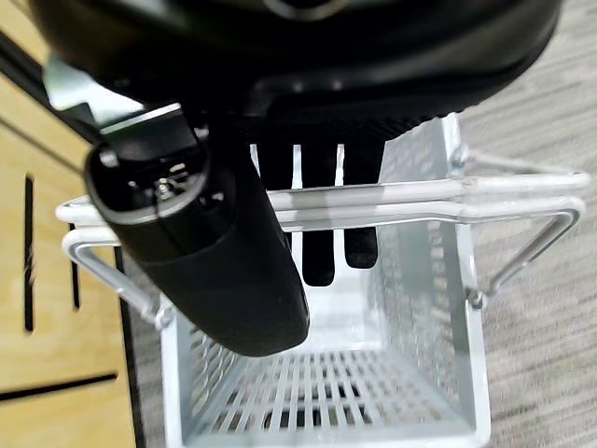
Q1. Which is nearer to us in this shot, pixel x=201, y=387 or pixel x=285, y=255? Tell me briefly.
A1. Pixel x=285, y=255, by the look of it.

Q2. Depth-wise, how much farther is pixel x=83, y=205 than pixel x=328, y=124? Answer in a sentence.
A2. Depth difference is 54 mm.

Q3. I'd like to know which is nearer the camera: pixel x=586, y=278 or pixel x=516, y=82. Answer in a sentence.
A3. That would be pixel x=586, y=278.

